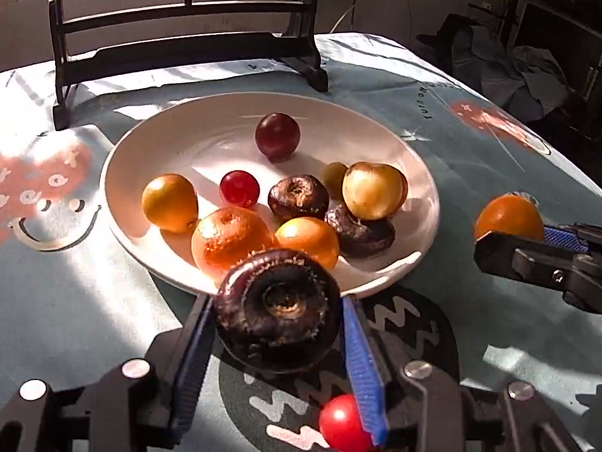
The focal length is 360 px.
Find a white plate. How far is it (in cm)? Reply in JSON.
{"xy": [200, 140], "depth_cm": 32.4}
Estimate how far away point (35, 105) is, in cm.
38.4
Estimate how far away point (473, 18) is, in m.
1.20
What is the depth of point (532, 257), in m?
0.11
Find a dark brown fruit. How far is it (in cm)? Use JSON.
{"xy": [277, 304], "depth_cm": 11.2}
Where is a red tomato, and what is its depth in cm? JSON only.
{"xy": [338, 422], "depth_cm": 14.0}
